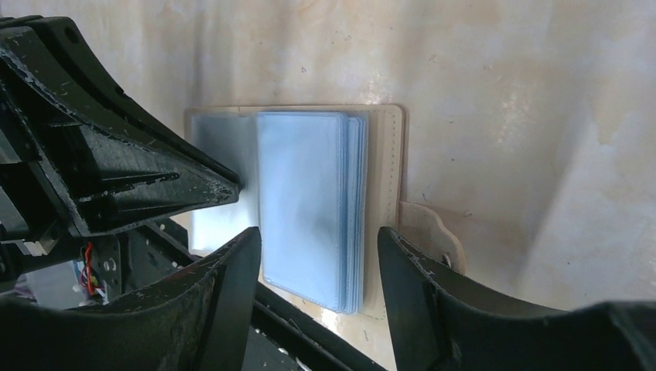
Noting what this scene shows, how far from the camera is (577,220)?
11.1 cm

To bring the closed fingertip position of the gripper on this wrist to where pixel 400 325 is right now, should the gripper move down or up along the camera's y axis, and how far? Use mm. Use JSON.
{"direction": "down", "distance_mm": 24}

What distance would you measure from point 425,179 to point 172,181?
132mm

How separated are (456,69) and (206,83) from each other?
15.6 cm

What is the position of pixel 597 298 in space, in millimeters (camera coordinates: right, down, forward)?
(91, 37, 111)

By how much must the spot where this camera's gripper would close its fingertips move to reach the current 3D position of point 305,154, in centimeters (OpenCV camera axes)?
(-0.7, -3.6, 1.4)

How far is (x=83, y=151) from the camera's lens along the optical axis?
164 millimetres

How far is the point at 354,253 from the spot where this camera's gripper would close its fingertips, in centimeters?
2.2

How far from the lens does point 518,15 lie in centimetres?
11.1

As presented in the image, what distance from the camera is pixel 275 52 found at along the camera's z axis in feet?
0.577

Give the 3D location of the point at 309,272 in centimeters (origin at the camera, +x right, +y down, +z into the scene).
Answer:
(-1.0, 4.3, 17.2)

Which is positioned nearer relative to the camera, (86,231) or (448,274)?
(448,274)

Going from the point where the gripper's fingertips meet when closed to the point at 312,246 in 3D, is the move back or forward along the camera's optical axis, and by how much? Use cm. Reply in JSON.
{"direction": "forward", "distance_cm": 1.9}

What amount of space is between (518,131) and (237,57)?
0.503 ft

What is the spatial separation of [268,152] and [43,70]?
10.0 cm

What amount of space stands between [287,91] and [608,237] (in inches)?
5.80

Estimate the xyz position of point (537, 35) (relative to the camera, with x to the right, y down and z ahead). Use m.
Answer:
(0.069, -0.050, 0.109)

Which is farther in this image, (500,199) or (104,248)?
(104,248)

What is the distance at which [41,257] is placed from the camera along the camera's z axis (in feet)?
1.096

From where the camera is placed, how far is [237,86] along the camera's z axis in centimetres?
19.7

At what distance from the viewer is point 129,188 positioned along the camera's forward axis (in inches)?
6.87

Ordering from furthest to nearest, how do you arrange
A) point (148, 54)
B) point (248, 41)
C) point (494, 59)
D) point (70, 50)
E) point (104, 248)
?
point (104, 248) → point (148, 54) → point (248, 41) → point (70, 50) → point (494, 59)

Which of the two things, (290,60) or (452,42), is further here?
(290,60)

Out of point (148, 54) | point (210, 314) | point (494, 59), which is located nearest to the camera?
point (210, 314)

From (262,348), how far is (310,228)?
11.4cm

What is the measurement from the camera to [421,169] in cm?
14.0

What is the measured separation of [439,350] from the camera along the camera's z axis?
7.2 centimetres
